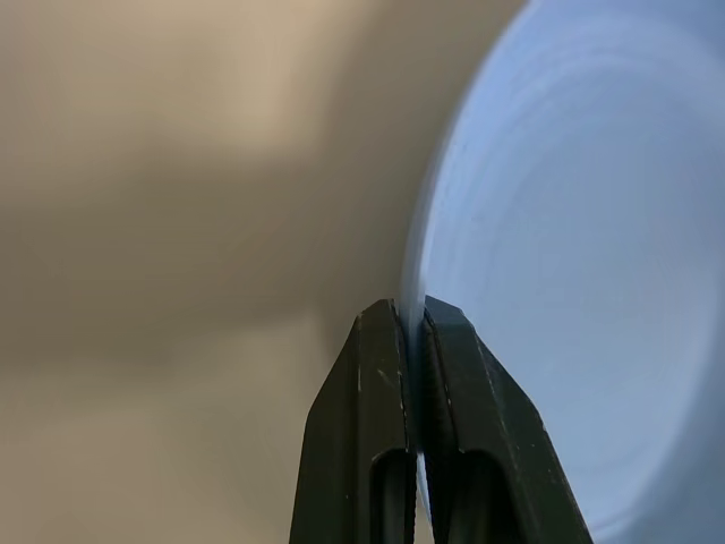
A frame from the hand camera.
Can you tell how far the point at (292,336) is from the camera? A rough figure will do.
That's 105 mm.

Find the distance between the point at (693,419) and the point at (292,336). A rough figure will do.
About 152 mm apart.

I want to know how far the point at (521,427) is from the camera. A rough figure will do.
Depth: 65 mm.

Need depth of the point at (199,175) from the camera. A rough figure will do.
Maybe 95 mm.

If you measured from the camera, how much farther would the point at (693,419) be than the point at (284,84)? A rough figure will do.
by 61 mm

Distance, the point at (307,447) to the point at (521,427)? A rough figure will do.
Around 31 mm.

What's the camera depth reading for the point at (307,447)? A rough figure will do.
Roughly 63 mm from the viewpoint.

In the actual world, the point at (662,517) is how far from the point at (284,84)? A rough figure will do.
182 mm

